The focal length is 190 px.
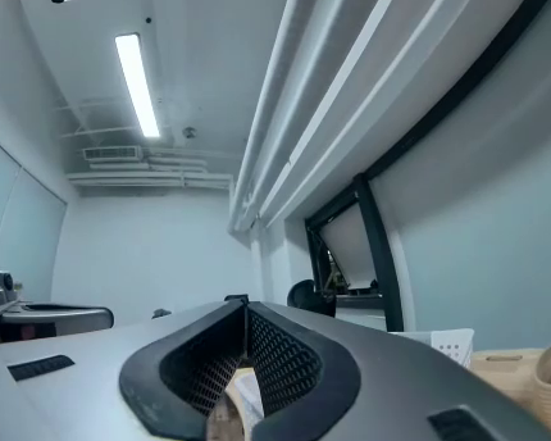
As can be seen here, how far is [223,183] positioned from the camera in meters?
2.90

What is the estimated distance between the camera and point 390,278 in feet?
3.75

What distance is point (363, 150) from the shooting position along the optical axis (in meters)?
1.12

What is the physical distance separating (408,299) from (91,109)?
379.0 centimetres

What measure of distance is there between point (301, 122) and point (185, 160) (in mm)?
2195

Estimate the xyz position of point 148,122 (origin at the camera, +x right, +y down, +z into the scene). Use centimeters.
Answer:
(-136.2, -107.0, 166.2)

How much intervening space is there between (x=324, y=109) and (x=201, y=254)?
95.89 inches

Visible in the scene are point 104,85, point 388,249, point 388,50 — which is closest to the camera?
point 388,50

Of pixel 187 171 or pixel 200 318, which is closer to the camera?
pixel 200 318

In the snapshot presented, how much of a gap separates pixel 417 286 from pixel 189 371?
53.81 inches

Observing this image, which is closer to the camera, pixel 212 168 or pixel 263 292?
pixel 263 292

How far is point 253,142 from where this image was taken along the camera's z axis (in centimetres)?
121.3

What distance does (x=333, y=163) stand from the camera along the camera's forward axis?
1268mm

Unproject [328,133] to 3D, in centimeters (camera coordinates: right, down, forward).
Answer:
(37.4, -58.2, 124.0)

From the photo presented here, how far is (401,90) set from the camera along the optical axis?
0.71 metres

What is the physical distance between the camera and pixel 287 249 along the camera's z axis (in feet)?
6.72

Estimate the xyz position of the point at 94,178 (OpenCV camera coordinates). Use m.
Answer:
(-2.719, -0.611, 2.120)

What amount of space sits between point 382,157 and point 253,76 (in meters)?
1.65

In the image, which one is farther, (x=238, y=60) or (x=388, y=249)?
(x=238, y=60)

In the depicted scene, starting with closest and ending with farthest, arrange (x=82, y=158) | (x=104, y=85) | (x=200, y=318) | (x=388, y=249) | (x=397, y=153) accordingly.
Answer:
(x=200, y=318), (x=397, y=153), (x=388, y=249), (x=104, y=85), (x=82, y=158)

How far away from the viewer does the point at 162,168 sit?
8.205ft

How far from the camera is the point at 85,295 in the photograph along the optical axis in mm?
1856

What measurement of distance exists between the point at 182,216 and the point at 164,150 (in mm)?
1063
